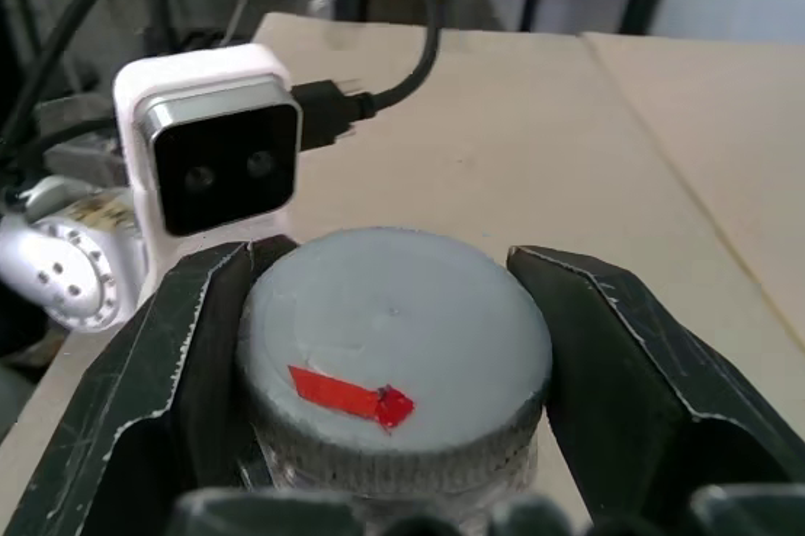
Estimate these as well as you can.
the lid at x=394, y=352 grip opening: 4.2cm
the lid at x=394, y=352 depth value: 7.7cm
